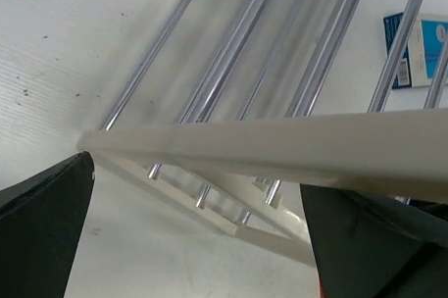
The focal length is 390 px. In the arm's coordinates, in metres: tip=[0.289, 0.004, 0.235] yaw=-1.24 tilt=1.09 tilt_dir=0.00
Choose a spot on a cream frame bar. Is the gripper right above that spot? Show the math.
Cream frame bar: at (339, 143)
Where the gripper would land: (197, 161)
Gap right in the image ≈ 0.004 m
Gap up in the image ≈ 0.006 m
Image right, in the arm's axes = (cos(yaw), sin(yaw)) = (cos(-1.24), sin(-1.24)) = (0.325, -0.946)
Image up, in the arm's axes = (-sin(yaw), cos(yaw)) = (0.946, 0.325)
Move = gap right × image right + gap up × image up = 0.004 × (0.325, -0.946) + 0.006 × (0.946, 0.325) = (0.007, -0.002) m
New position = tip + move = (0.289, 0.004) + (0.007, -0.002) = (0.296, 0.002) m
Length of the move = √(0.007² + (-0.002)²) = 0.007 m
Lined up (within 0.02 m)? 0.007 < 0.02, so yes
